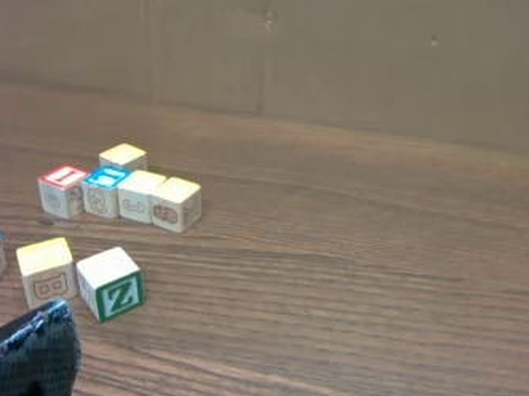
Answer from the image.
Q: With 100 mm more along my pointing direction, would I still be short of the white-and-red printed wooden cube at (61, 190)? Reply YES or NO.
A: YES
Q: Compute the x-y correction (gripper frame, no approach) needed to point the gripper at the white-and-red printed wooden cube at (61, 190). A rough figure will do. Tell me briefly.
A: The gripper should go 213 mm left and 138 mm down.
